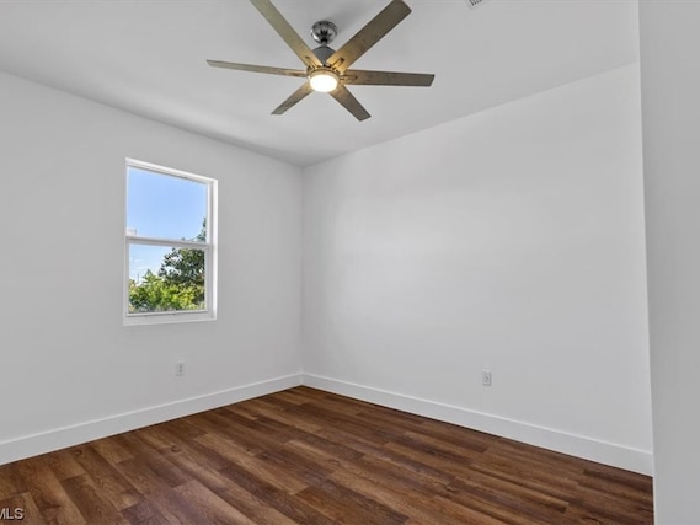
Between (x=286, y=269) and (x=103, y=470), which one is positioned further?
(x=286, y=269)

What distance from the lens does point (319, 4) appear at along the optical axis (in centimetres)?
190

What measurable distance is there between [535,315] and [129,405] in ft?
10.9

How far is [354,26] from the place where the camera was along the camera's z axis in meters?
2.07

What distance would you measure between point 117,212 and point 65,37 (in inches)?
50.9

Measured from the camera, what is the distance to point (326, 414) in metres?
3.40

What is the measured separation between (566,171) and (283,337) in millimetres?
3225

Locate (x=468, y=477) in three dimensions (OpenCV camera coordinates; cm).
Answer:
(73, 133, 231)

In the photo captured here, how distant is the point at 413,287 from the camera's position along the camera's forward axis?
3.54 meters

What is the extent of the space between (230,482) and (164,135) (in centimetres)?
289

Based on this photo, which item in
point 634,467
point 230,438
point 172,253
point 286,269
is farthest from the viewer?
point 286,269

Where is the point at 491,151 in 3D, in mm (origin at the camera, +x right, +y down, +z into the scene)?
(1170, -919, 3110)

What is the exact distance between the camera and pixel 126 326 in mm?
3002

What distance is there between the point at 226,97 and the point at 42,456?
2.90 metres

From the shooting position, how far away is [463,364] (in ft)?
10.4

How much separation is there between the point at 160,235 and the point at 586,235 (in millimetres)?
3496

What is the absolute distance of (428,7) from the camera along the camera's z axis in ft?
6.42

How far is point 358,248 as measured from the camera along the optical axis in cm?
401

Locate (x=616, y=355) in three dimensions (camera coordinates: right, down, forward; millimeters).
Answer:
(1759, 618, 2507)

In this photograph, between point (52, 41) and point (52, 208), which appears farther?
point (52, 208)

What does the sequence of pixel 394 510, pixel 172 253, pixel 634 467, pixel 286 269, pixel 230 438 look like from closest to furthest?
pixel 394 510, pixel 634 467, pixel 230 438, pixel 172 253, pixel 286 269

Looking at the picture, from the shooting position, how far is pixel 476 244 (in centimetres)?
316
